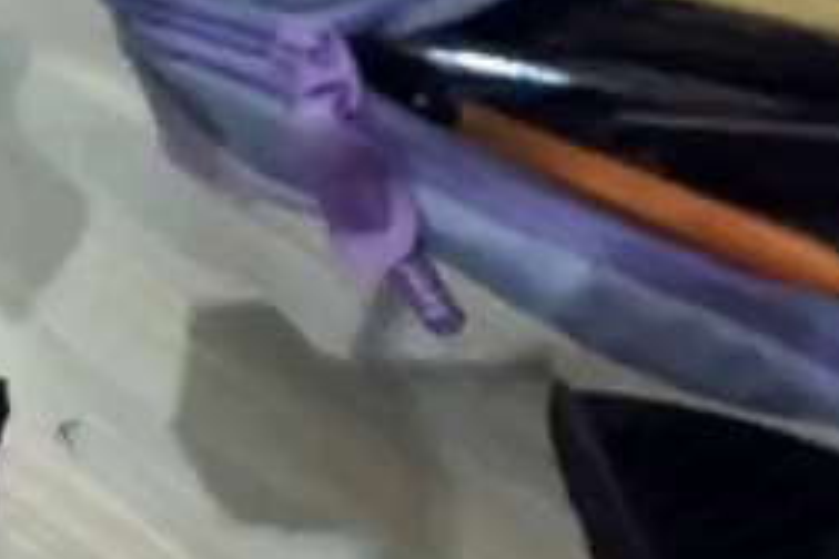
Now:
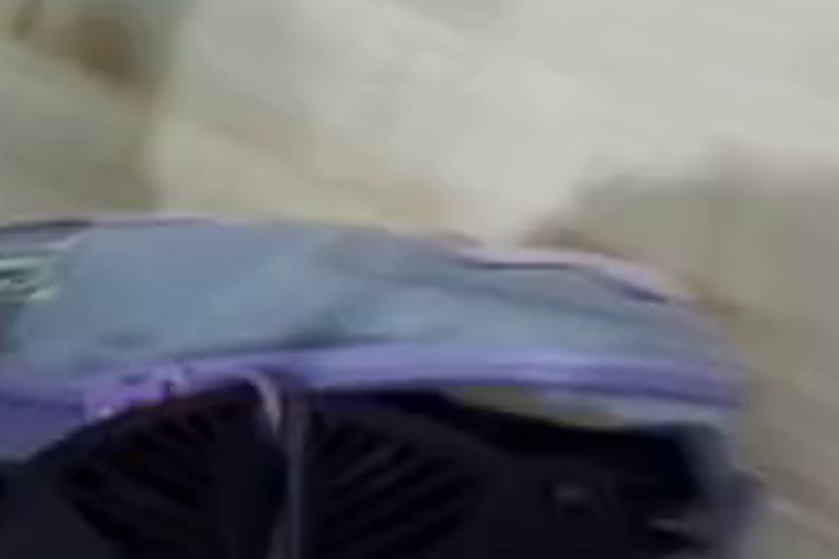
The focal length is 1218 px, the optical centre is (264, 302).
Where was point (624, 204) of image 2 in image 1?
out of view
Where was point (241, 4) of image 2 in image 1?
out of view
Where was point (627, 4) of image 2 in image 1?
out of view
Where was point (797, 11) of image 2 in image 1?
out of view
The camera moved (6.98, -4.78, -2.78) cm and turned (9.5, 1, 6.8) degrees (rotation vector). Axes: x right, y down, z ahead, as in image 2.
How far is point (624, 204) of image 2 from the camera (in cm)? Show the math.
Same point in image 1: out of view, so can't triangulate
Depth by eye ≈ 29.5 cm
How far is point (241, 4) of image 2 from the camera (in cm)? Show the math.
Same point in image 1: out of view, so can't triangulate
Depth by eye ≈ 32.2 cm
